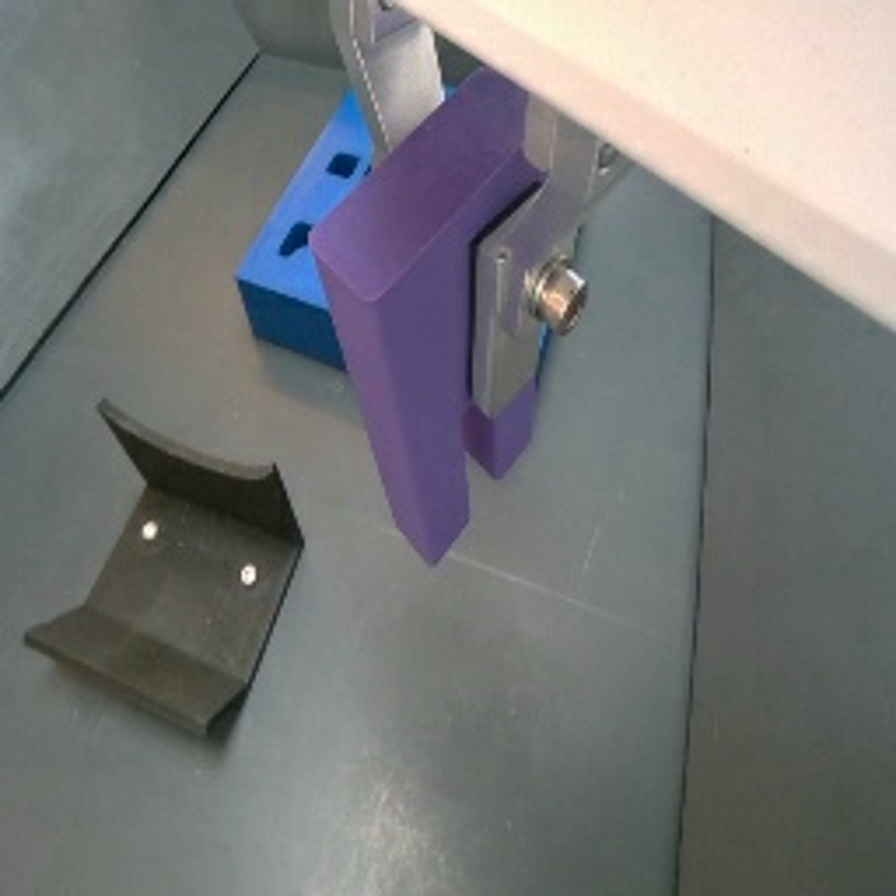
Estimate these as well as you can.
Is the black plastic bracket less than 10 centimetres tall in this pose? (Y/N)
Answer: Y.
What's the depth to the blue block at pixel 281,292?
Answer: 39.7 centimetres.
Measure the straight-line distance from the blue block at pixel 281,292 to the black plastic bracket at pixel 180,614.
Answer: 17.9 centimetres.
